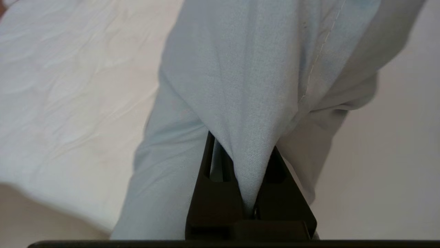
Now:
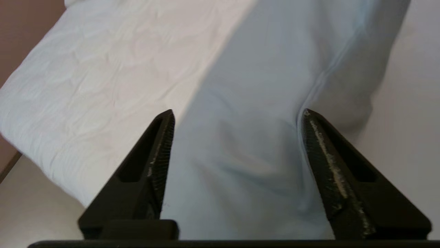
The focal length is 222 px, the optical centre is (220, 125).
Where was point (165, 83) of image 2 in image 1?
[154, 80]
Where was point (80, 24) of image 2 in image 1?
[32, 25]
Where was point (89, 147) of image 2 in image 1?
[80, 155]
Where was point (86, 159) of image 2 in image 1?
[79, 167]
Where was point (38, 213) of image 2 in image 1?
[2, 242]
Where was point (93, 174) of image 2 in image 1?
[92, 181]
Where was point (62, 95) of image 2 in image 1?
[29, 104]
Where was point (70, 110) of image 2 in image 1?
[45, 119]
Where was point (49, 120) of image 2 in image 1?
[19, 133]
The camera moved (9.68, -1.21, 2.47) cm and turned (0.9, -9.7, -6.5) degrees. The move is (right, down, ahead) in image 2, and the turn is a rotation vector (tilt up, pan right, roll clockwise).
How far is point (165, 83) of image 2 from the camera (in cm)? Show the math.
Same point in image 1: (154, 80)
Lens distortion: small
Without the rotation = (154, 80) rotated by (-0.9, 9.7, 6.5) degrees = (198, 80)
Parallax in x = 198 - 165 = 33 px
Pixels from centre = 198 - 220 = -22 px
Depth = (focal length * move right - pixels from centre * move ahead) / parallax = (222 * 9.68 - (-22) * 2.47) / 33 = (2148.96 - (-54.34)) / 33 = 2203.3 / 33 = 66.8 cm
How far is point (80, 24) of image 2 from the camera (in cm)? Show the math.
Same point in image 1: (32, 25)
Lens distortion: small
Without the rotation = (32, 25) rotated by (-0.9, 9.7, 6.5) degrees = (100, 24)
Parallax in x = 100 - 80 = 20 px
Pixels from centre = 100 - 220 = -120 px
Depth = (focal length * move right - pixels from centre * move ahead) / parallax = (222 * 9.68 - (-120) * 2.47) / 20 = (2148.96 - (-296.4)) / 20 = 2445.36 / 20 = 122.3 cm
